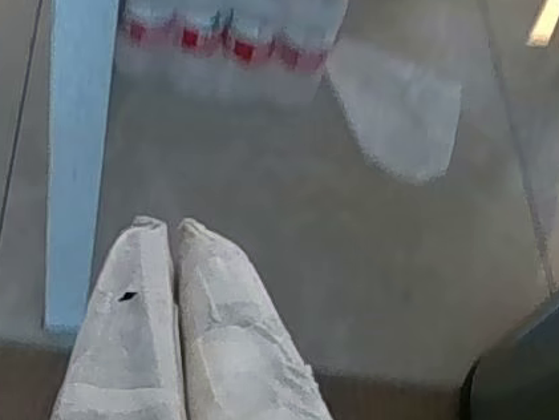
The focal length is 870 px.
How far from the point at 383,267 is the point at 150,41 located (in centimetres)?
37.0

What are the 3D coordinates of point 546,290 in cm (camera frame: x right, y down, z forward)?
(28.3, 9.2, 102.4)

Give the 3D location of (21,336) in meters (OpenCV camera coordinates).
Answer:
(-0.259, 0.127, 0.833)

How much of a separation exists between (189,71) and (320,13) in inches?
6.49

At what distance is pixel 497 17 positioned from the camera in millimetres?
1304

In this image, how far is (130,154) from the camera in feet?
3.30

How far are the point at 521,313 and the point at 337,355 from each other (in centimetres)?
21.6

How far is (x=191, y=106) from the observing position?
1.07m

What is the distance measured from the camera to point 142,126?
103.6 cm

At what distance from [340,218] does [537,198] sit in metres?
0.25

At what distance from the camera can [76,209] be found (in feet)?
2.25

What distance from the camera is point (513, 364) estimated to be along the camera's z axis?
33.19 inches

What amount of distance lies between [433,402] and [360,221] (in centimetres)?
22.5

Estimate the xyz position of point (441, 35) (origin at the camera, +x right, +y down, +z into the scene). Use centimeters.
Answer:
(20.5, -23.1, 125.9)

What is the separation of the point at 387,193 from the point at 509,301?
0.18 meters

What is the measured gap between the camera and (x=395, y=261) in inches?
39.37

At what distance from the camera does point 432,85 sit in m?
1.19

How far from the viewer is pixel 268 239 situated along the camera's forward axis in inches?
38.50
